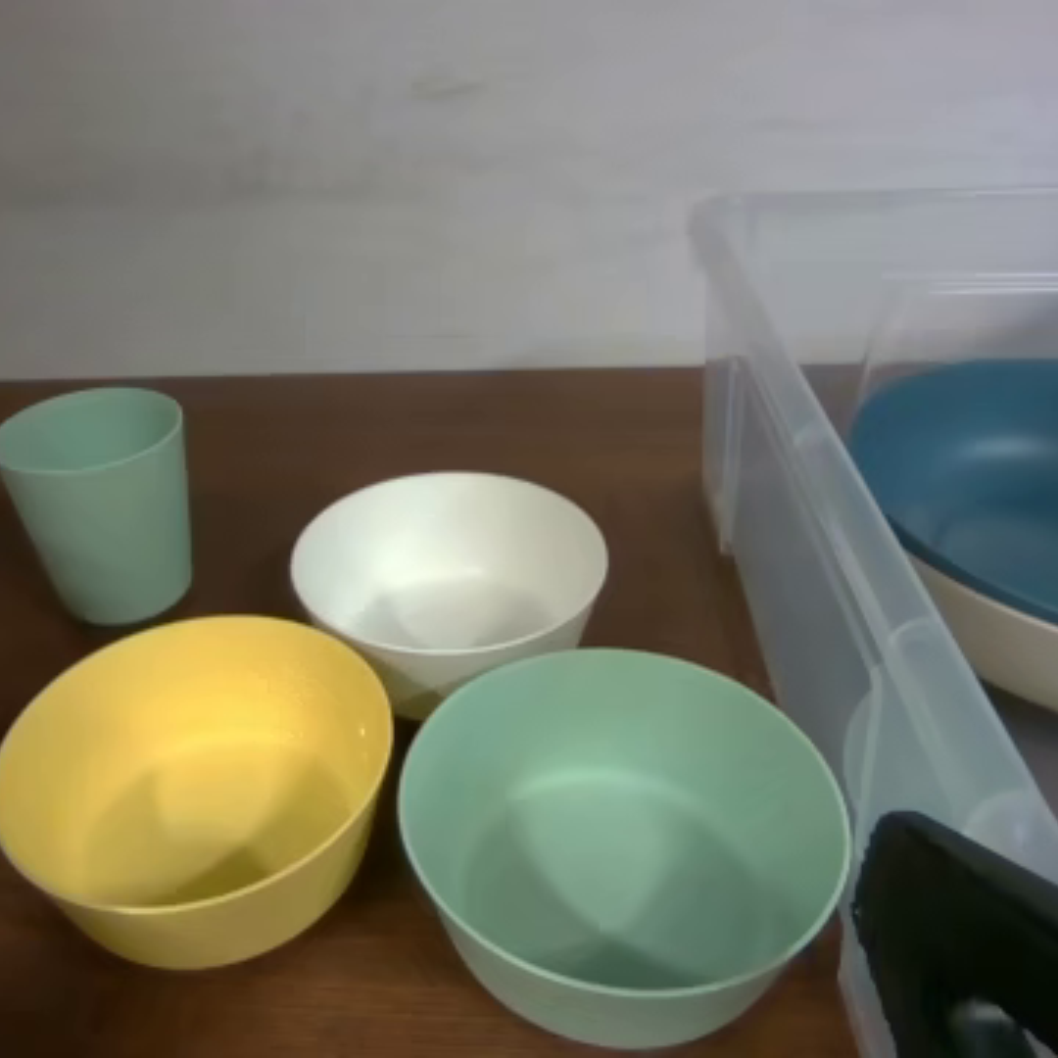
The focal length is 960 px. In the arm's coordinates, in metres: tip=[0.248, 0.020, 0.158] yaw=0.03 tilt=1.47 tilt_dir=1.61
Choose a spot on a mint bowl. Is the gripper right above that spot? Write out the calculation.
Mint bowl: at (624, 839)
Spot straight below the gripper: below the image
Offset right in the image ~ 0.058 m
Offset up in the image ~ 0.141 m
Image right, in the arm's axes = (cos(yaw), sin(yaw)) = (cos(0.03), sin(0.03)) = (1.000, 0.030)
Image up, in the arm's axes = (-sin(yaw), cos(yaw)) = (-0.030, 1.000)
Move = offset right * image right + offset up * image up = 0.058 * (1.000, 0.030) + 0.141 * (-0.030, 1.000) = (0.054, 0.143) m
Target = tip + move = (0.248, 0.020) + (0.054, 0.143) = (0.302, 0.163) m
Length of the move = sqrt(0.054**2 + 0.143**2) = 0.153 m
Lined up (within 0.02 m)? 0.153 >= 0.02, so no
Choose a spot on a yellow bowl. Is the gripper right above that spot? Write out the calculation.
Yellow bowl: at (192, 780)
Spot straight below the gripper: below the image
Offset right in the image ~ -0.080 m
Offset up in the image ~ 0.157 m
Image right, in the arm's axes = (cos(yaw), sin(yaw)) = (cos(0.03), sin(0.03)) = (1.000, 0.030)
Image up, in the arm's axes = (-sin(yaw), cos(yaw)) = (-0.030, 1.000)
Move = offset right * image right + offset up * image up = -0.080 * (1.000, 0.030) + 0.157 * (-0.030, 1.000) = (-0.085, 0.155) m
Target = tip + move = (0.248, 0.020) + (-0.085, 0.155) = (0.163, 0.175) m
Length of the move = sqrt((-0.085)**2 + 0.155**2) = 0.177 m
Lined up (within 0.02 m)? 0.177 >= 0.02, so no
